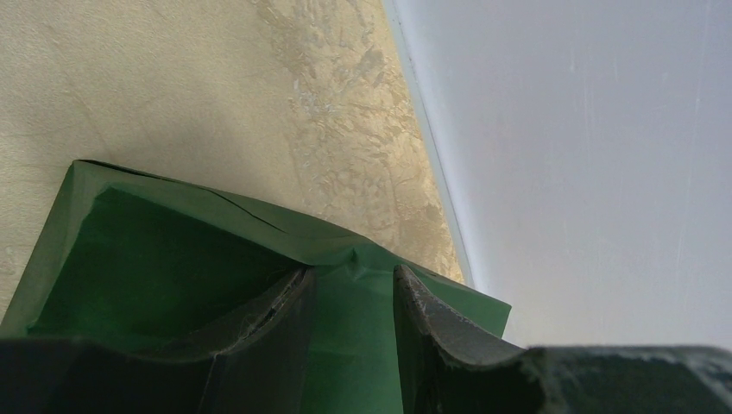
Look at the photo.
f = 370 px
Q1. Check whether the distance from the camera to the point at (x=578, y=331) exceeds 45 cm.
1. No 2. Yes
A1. 1.

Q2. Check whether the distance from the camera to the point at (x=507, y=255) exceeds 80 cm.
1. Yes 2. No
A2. 2.

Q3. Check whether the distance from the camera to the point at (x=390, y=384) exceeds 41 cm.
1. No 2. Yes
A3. 1.

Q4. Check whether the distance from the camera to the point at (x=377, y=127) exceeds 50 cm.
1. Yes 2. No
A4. 2.

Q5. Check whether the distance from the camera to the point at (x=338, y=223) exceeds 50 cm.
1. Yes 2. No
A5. 2.

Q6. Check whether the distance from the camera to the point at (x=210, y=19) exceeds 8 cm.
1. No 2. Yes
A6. 2.

